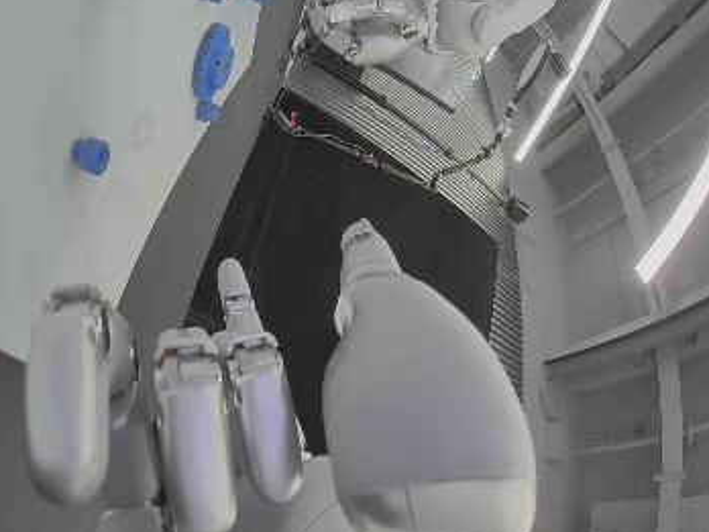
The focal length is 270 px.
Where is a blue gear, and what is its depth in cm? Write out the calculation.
Location: (212, 60)
Edge pixels: (201, 98), (225, 26)
Apparent span = sqrt((225 - 201)^2 + (98 - 26)^2) = 76 px
Real span: about 5.9 cm
Depth = focal length * real span / apparent span = 270 * 5.9 / 76 = 21.0 cm
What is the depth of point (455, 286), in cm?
120.2
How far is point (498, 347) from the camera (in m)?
1.424
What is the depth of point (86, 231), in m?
0.133
